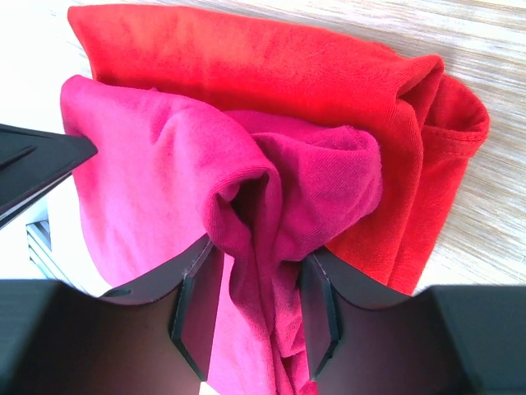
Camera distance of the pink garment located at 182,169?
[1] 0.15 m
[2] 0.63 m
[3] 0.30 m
1
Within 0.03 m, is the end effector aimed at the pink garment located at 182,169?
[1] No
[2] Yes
1
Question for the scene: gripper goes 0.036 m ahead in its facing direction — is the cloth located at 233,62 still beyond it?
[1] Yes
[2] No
1
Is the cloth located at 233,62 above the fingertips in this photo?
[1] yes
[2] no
1
